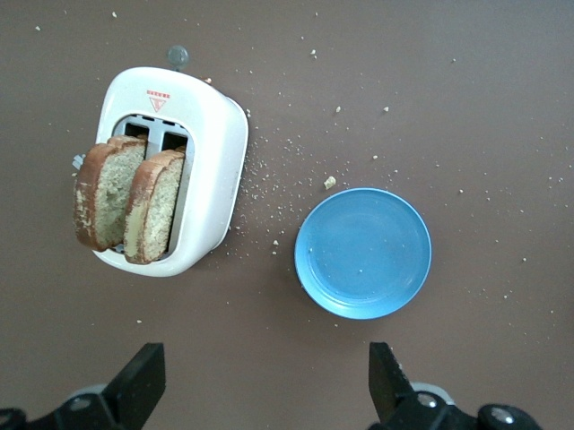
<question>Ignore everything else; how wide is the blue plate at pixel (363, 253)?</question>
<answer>Somewhere near 19.5 centimeters.</answer>
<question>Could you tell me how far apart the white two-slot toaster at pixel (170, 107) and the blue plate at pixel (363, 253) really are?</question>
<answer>They're about 33.1 centimeters apart.</answer>
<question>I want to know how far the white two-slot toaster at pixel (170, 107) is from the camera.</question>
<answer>The depth is 34.6 centimeters.</answer>
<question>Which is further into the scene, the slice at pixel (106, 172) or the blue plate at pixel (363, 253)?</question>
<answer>The blue plate lies farther out.</answer>
